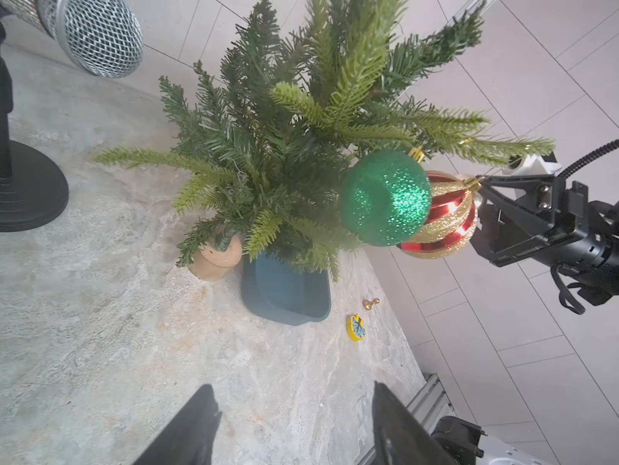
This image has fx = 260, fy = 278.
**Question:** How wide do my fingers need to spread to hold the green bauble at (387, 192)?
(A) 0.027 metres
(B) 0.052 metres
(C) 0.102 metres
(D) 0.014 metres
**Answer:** (B)

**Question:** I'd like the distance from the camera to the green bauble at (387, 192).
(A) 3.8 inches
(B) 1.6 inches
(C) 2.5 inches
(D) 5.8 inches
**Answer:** (D)

